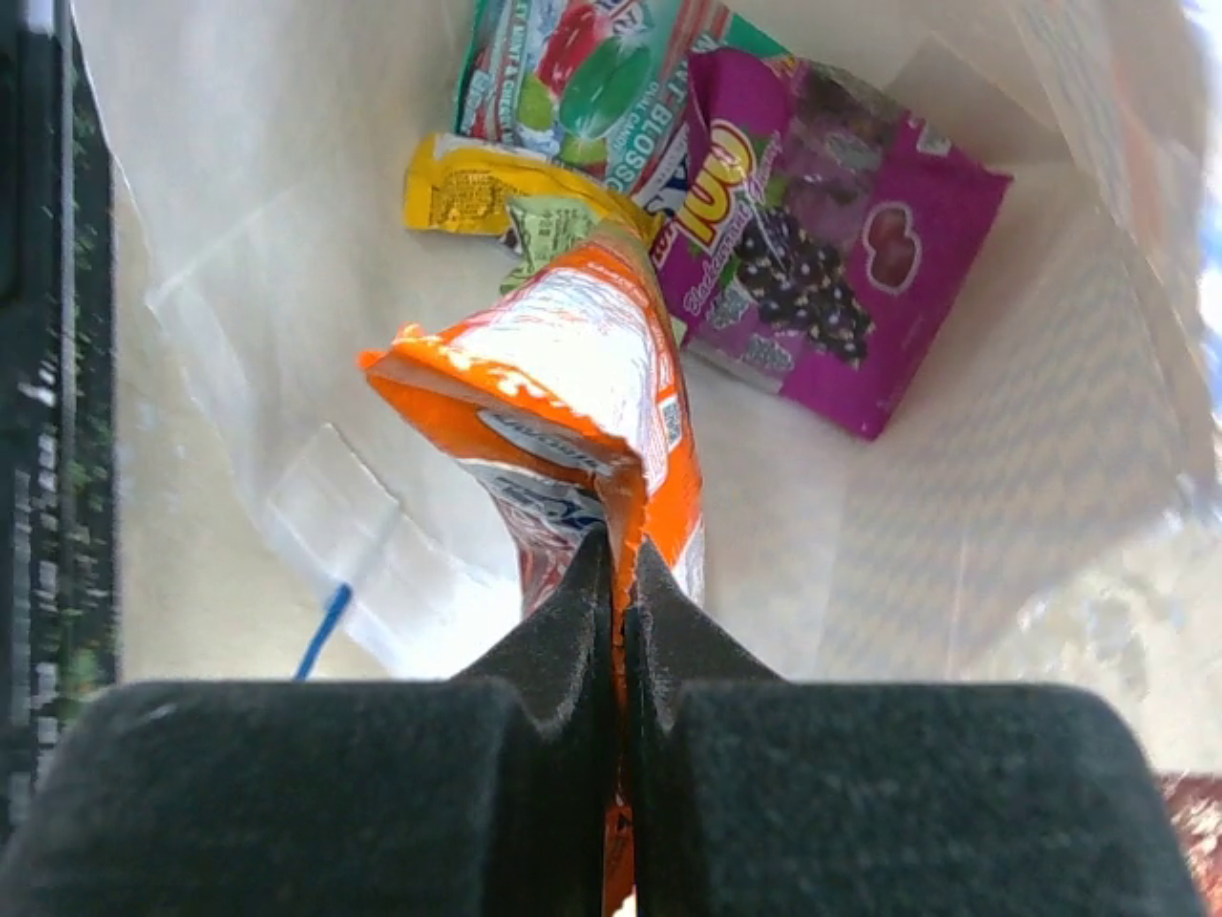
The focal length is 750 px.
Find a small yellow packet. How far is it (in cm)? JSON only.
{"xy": [464, 180], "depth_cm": 33.4}
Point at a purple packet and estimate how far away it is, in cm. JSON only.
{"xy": [816, 253], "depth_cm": 32.1}
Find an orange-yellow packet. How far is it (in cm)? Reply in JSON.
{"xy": [554, 392], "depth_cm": 11.4}
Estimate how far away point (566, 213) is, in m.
0.31
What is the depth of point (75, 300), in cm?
31.1
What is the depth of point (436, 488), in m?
0.34
